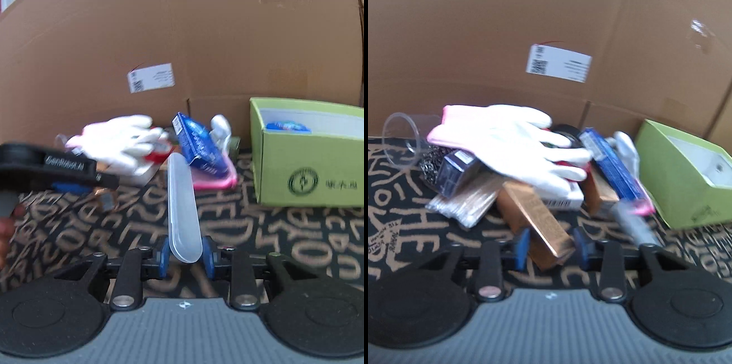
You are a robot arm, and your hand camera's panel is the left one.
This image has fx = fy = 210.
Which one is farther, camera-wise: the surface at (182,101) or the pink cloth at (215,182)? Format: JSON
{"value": "surface at (182,101)"}

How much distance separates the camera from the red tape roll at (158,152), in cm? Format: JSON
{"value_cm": 28.9}

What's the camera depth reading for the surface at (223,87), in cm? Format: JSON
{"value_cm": 31.4}

